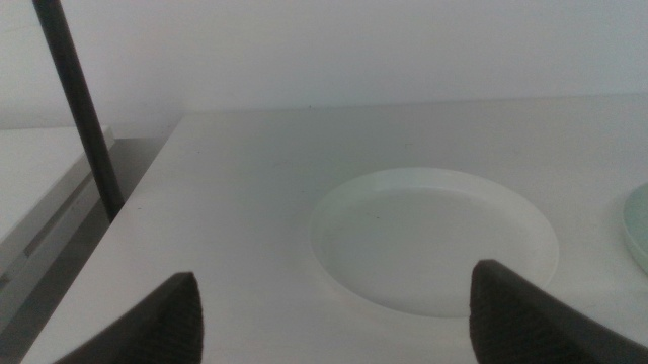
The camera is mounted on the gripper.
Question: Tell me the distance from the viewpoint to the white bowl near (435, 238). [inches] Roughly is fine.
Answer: around 15 inches

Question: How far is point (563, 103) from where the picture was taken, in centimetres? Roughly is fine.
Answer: around 62 centimetres

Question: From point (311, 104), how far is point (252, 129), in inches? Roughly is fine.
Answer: around 4 inches

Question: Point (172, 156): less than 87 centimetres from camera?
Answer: yes

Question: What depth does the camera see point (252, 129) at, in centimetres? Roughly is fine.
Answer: around 60 centimetres

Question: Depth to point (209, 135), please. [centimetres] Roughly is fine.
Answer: around 59 centimetres

